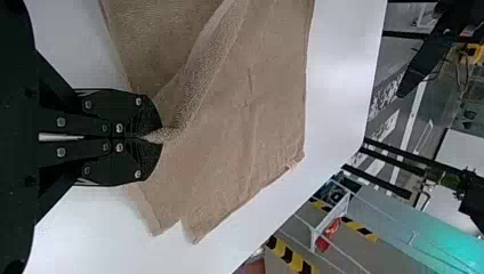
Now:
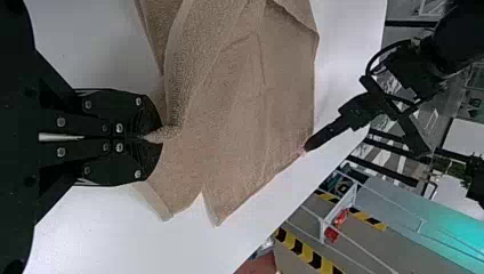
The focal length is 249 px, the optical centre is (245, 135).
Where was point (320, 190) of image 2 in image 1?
[313, 197]
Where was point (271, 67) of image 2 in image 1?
[258, 77]
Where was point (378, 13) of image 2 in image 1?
[375, 23]
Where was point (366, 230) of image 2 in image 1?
[358, 240]
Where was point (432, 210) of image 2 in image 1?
[423, 222]
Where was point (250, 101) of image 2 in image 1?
[234, 111]
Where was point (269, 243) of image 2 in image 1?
[260, 250]
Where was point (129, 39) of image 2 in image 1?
[92, 41]
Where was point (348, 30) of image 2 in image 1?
[343, 39]
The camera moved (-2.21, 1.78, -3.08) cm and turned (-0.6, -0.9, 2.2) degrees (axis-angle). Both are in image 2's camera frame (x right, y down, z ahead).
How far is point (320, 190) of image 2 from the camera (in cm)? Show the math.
Match in image 1: (313, 197)
Lens distortion: small
Without the rotation = (313, 197) rotated by (0.6, 0.9, -2.2) degrees = (319, 192)
Disparity in y = 192 - 190 = 2 px, too small to triangulate
Estimated depth ~ 263.6 cm
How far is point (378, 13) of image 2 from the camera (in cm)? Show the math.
Match in image 1: (375, 23)
Lens distortion: small
Without the rotation = (375, 23) rotated by (0.6, 0.9, -2.2) degrees = (376, 14)
Disparity in x = 376 - 378 = -2 px, too small to triangulate
Estimated depth ~ 67.1 cm
